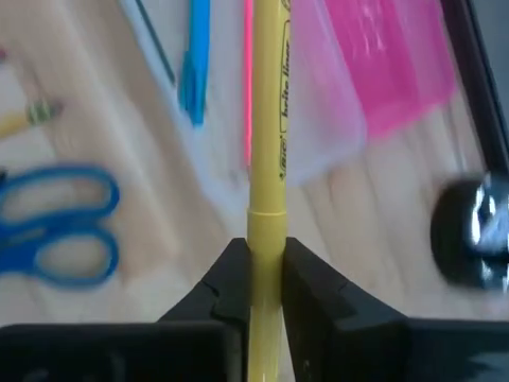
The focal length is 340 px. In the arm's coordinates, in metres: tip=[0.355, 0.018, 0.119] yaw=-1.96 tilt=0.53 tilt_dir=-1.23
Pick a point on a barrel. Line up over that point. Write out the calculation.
Barrel: pixel (266, 229)
Spot straight below the gripper: (162, 218)
Offset right in the image ≈ -0.007 m, ignoring height (the point only appears right of the landing spot because of the viewpoint)
Offset up in the image ≈ 0.009 m, ignoring height (the point only appears below the landing spot because of the viewpoint)
Image right, in the arm's axes = (cos(yaw), sin(yaw)) = (cos(-1.96), sin(-1.96)) = (-0.379, -0.925)
Image up, in the arm's axes = (-sin(yaw), cos(yaw)) = (0.925, -0.379)
Move = offset right * image right + offset up * image up = -0.007 * (-0.379, -0.925) + 0.009 * (0.925, -0.379) = (0.011, 0.003) m
Target = tip + move = (0.355, 0.018) + (0.011, 0.003) = (0.366, 0.021) m
Distance to move = sqrt(0.011^2 + 0.003^2) = 0.011 m
Lined up already (within 0.02 m)? 0.011 < 0.02, so yes
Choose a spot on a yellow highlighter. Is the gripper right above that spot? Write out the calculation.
Yellow highlighter: pixel (266, 126)
Spot straight below the gripper: (162, 218)
Offset right in the image ≈ -0.008 m, ignoring height (the point only appears right of the landing spot because of the viewpoint)
Offset up in the image ≈ 0.037 m
Image right, in the arm's axes = (cos(yaw), sin(yaw)) = (cos(-1.96), sin(-1.96)) = (-0.379, -0.925)
Image up, in the arm's axes = (-sin(yaw), cos(yaw)) = (0.925, -0.379)
Move = offset right * image right + offset up * image up = -0.008 * (-0.379, -0.925) + 0.037 * (0.925, -0.379) = (0.037, -0.007) m
Target = tip + move = (0.355, 0.018) + (0.037, -0.007) = (0.392, 0.011) m
Distance to move = sqrt(0.037^2 + (-0.007)^2) = 0.038 m
Lined up (within 0.02 m)? 0.038 >= 0.02, so no
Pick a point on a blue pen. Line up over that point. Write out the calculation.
Blue pen: pixel (195, 64)
Spot straight below the gripper: (162, 218)
Offset right in the image ≈ 0.019 m
Offset up in the image ≈ 0.103 m
Image right, in the arm's axes = (cos(yaw), sin(yaw)) = (cos(-1.96), sin(-1.96)) = (-0.379, -0.925)
Image up, in the arm's axes = (-sin(yaw), cos(yaw)) = (0.925, -0.379)
Move = offset right * image right + offset up * image up = 0.019 * (-0.379, -0.925) + 0.103 * (0.925, -0.379) = (0.088, -0.057) m
Target = tip + move = (0.355, 0.018) + (0.088, -0.057) = (0.443, -0.039) m
Distance to move = sqrt(0.088^2 + (-0.057)^2) = 0.105 m
Lined up already (within 0.02 m)? 0.105 >= 0.02, so no
